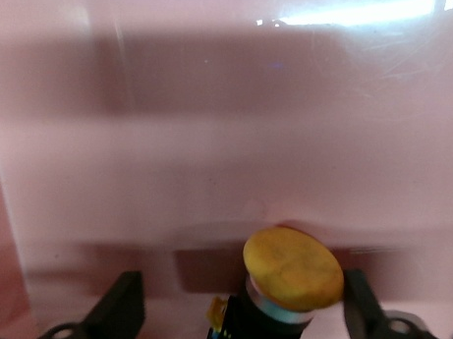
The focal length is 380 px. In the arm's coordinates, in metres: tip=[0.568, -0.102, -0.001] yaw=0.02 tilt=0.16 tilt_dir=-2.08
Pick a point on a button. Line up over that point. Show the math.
Button: at (292, 269)
Going straight down, the gripper lands at: (244, 292)
Offset right in the picture ≈ 0.020 m
Offset up in the picture ≈ 0.021 m
Picture right, in the arm's axes = (cos(yaw), sin(yaw)) = (cos(0.02), sin(0.02)) = (1.000, 0.020)
Picture up, in the arm's axes = (-sin(yaw), cos(yaw)) = (-0.020, 1.000)
Move = offset right · picture right + offset up · picture up = 0.020 · (1.000, 0.020) + 0.021 · (-0.020, 1.000) = (0.020, 0.021) m
New position = tip + move = (0.568, -0.102) + (0.020, 0.021) = (0.588, -0.081) m
Distance to move = √(0.020² + 0.021²) = 0.029 m
Lined up already (within 0.02 m)? 0.029 ≥ 0.02, so no
